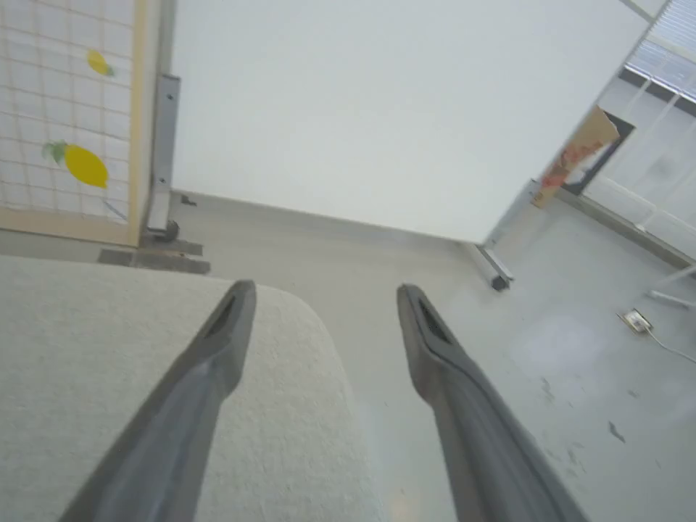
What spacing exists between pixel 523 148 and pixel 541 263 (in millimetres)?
504

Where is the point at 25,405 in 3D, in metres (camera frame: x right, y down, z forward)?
(-0.213, 0.096, 0.214)

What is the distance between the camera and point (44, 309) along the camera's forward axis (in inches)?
10.65

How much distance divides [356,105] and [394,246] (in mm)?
494

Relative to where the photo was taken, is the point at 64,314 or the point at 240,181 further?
the point at 240,181

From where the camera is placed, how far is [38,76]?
546 mm

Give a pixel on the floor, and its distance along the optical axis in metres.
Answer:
(573, 377), 0.964 metres

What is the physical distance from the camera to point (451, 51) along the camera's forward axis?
90.6 cm

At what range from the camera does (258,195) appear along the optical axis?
102.8cm

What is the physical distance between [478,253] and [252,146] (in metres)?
0.883

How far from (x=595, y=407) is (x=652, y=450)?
136 mm

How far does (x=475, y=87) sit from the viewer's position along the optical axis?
0.991m

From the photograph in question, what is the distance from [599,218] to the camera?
6.864 ft

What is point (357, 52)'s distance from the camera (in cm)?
84.0

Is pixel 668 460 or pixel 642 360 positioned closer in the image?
pixel 668 460

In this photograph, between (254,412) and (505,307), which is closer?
(254,412)

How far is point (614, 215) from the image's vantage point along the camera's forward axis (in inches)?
80.80

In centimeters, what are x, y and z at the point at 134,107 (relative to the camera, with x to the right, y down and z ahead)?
(-39.5, -28.6, 62.7)
